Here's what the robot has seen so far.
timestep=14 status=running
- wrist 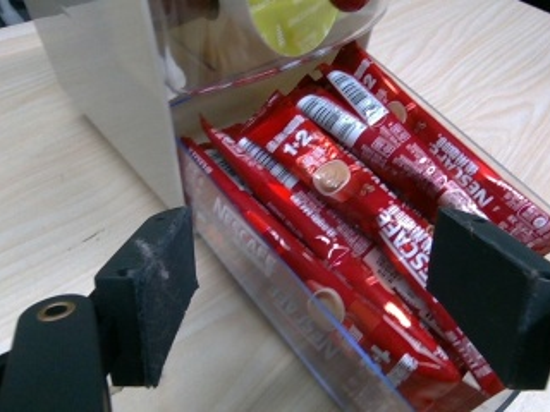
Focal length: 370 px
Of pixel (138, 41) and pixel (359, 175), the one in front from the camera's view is pixel (138, 41).
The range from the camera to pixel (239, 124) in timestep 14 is 177 mm.
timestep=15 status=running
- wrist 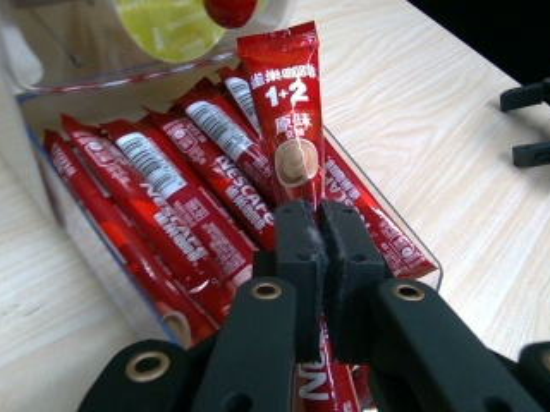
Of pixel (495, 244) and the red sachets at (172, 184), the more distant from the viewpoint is pixel (495, 244).
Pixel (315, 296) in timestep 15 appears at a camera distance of 78 mm.
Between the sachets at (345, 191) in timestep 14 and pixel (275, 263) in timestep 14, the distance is 42 mm.
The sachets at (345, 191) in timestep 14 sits 152 mm from the camera.
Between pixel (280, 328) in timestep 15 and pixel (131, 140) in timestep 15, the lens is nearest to pixel (280, 328) in timestep 15.
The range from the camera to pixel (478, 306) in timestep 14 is 80 mm.
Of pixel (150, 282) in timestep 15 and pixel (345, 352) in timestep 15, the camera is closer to pixel (345, 352) in timestep 15.
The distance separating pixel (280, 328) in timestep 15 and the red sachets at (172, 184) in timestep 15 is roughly 112 mm.
